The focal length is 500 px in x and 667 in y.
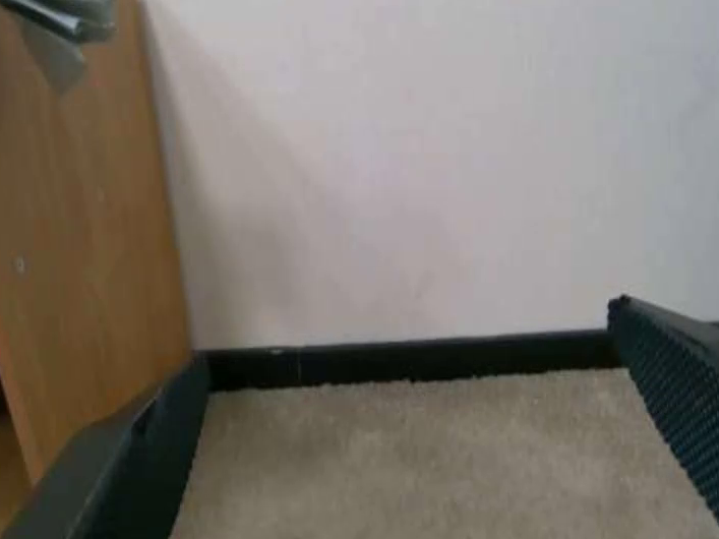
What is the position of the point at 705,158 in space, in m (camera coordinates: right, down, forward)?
(0.460, -0.111, 0.630)

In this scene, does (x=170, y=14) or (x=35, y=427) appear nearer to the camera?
(x=35, y=427)

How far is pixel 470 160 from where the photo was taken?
2.093ft

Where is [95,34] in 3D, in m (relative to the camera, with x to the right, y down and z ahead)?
(-0.181, -0.121, 0.339)

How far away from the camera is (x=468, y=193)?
2.138 feet

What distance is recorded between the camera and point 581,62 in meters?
0.597

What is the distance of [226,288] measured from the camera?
69.9 centimetres

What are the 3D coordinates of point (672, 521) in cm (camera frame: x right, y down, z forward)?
(36.1, 21.8, 54.9)

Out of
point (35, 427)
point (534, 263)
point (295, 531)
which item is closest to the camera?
point (35, 427)

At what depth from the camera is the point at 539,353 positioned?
720 mm

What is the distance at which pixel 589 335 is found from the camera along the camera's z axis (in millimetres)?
713

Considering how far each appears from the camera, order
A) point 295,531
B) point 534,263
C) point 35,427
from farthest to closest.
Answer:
point 534,263
point 295,531
point 35,427

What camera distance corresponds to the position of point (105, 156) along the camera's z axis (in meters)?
0.501

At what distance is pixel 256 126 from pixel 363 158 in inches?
5.47

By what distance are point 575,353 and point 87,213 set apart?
0.644 metres

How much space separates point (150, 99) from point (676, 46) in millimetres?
651

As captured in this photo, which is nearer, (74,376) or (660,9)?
(74,376)

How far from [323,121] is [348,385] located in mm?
295

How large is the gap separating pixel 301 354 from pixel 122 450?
63.2 centimetres

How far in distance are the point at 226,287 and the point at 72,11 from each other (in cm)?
40.6

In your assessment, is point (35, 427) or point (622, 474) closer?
point (35, 427)

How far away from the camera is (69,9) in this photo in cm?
31.7

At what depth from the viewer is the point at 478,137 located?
0.628 m
